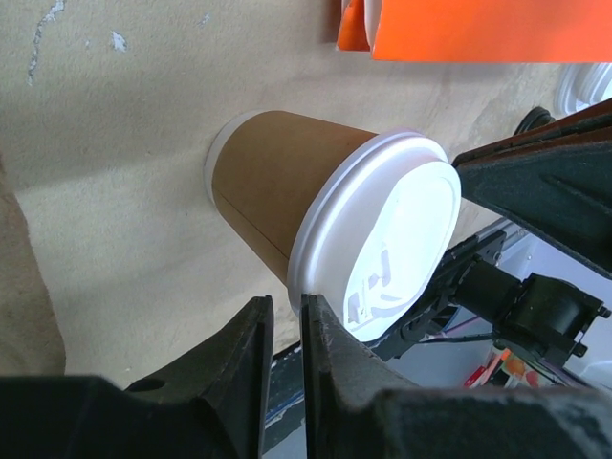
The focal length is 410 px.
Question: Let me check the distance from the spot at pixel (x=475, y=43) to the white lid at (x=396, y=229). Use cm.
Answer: 12.8

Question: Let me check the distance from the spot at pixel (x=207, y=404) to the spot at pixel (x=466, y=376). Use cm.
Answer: 85.5

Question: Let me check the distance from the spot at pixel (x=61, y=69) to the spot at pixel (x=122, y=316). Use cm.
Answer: 12.0

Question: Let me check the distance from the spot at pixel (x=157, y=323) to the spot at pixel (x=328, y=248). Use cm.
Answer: 13.7

